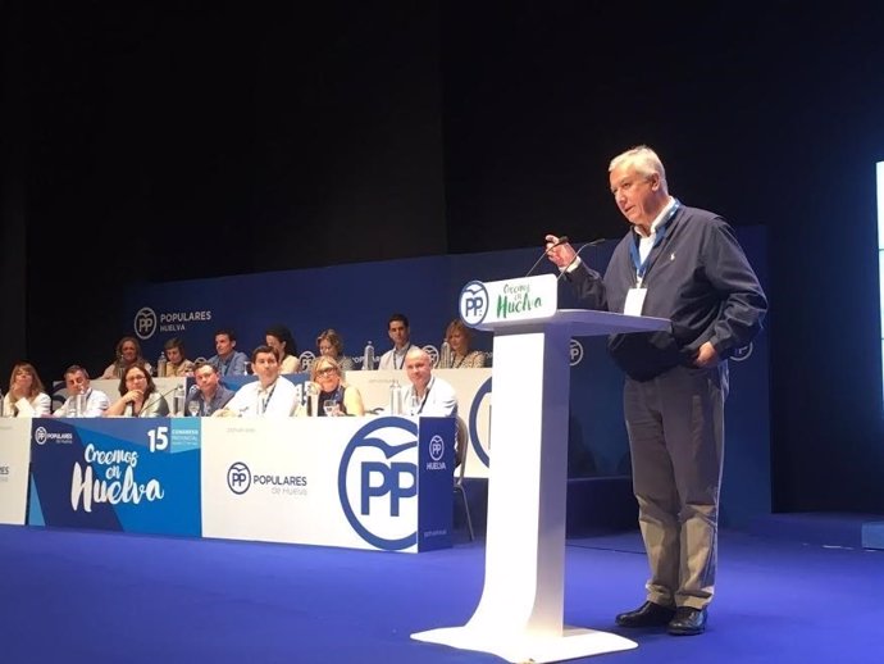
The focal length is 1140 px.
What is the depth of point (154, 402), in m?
7.309
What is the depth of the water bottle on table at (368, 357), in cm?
878.1
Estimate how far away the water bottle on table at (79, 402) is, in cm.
771.5
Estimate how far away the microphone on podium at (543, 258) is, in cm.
333.8
